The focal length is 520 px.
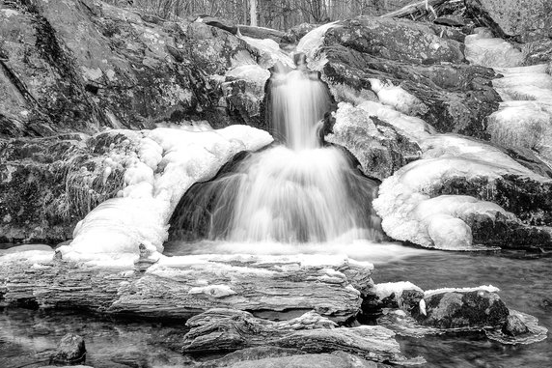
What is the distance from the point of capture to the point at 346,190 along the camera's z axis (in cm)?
722

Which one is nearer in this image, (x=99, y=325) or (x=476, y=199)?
(x=99, y=325)

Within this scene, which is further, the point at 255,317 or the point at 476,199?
the point at 476,199

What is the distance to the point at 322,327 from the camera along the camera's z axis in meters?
3.27

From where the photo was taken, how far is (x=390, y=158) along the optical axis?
7.51 meters

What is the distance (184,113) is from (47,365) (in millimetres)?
6239

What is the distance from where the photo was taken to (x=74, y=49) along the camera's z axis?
27.4ft

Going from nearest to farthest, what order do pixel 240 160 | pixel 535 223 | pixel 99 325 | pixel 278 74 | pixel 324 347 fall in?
1. pixel 324 347
2. pixel 99 325
3. pixel 535 223
4. pixel 240 160
5. pixel 278 74

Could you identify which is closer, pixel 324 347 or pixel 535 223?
pixel 324 347

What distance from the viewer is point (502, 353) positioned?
9.98 feet

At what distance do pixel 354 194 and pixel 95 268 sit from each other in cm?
388

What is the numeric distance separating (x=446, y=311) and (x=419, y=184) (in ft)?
11.6

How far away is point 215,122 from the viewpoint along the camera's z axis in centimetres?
905

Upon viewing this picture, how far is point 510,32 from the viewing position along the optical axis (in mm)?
11330

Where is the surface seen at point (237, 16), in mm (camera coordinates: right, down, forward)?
(-1247, -5507, 17332)

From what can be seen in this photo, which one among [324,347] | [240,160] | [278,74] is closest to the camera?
[324,347]

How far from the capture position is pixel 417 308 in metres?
3.66

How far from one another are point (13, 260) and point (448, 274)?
3897 mm

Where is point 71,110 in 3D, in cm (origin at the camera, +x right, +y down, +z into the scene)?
(-312, -112, 805)

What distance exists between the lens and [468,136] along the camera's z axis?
8359 millimetres

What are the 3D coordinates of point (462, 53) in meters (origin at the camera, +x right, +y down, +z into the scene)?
(4.00, -2.78, 11.13)

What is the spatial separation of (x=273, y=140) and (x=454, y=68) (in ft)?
12.9

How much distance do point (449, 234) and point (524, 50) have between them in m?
6.59
